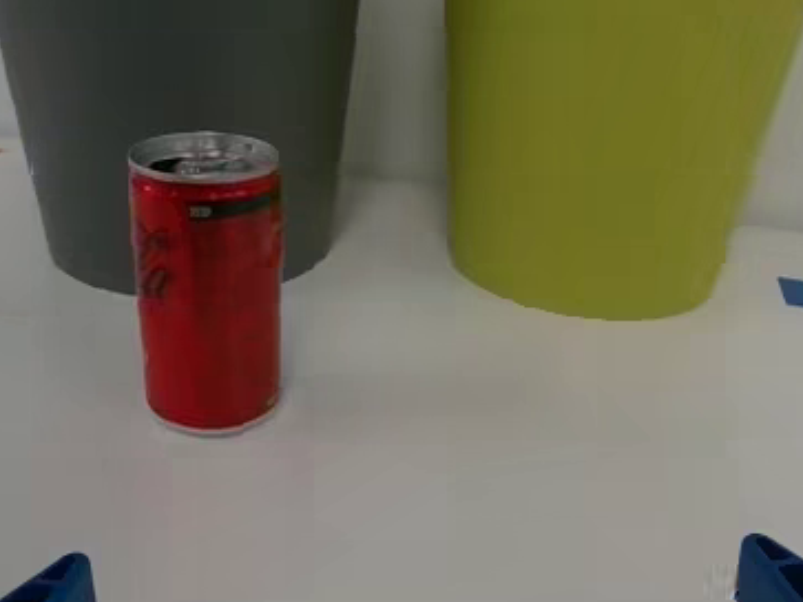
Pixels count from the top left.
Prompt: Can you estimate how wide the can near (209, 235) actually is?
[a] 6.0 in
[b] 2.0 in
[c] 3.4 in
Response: b

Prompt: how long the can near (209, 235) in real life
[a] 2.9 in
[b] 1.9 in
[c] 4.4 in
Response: c

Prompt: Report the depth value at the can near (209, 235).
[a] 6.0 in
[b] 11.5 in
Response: b

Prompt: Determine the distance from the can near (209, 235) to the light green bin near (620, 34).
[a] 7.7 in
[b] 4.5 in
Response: a

